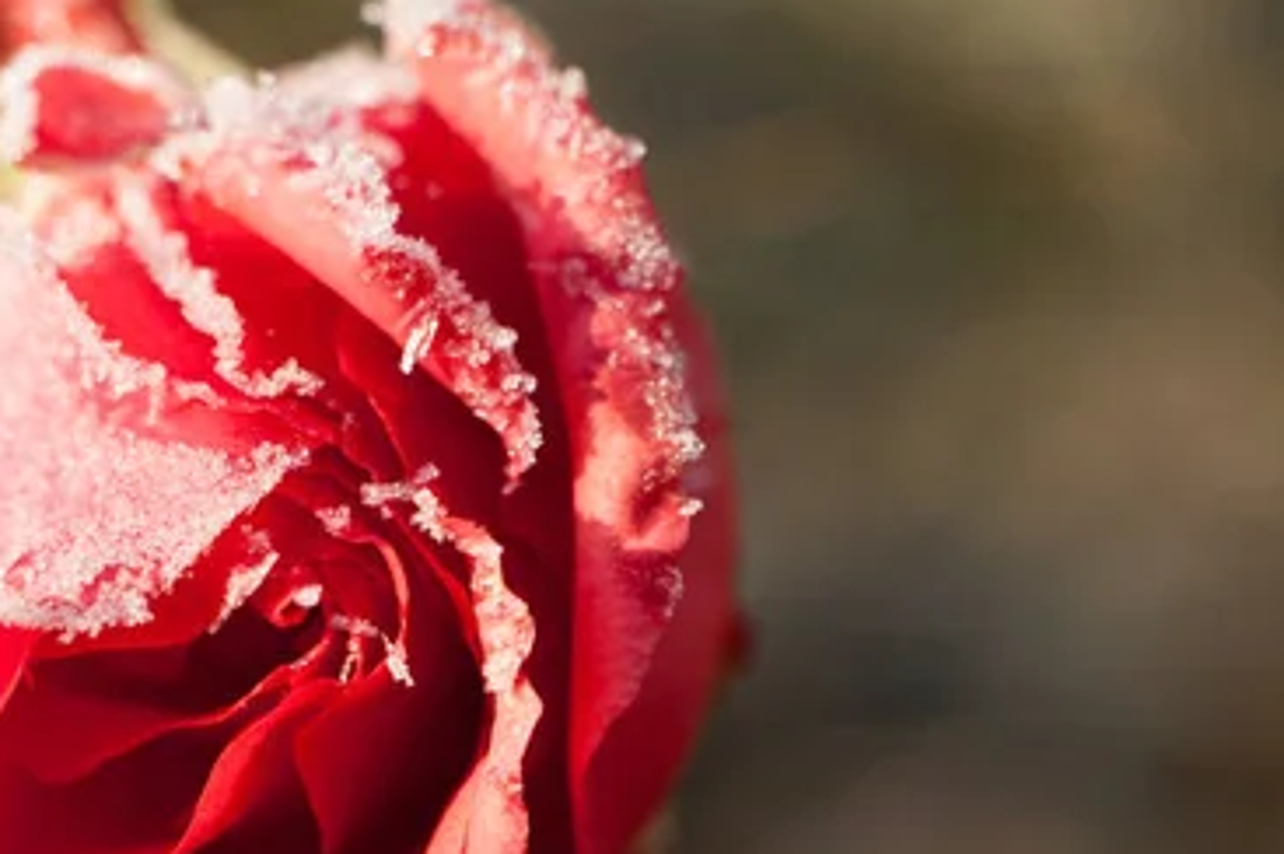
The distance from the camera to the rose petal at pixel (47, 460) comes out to 18 cm.
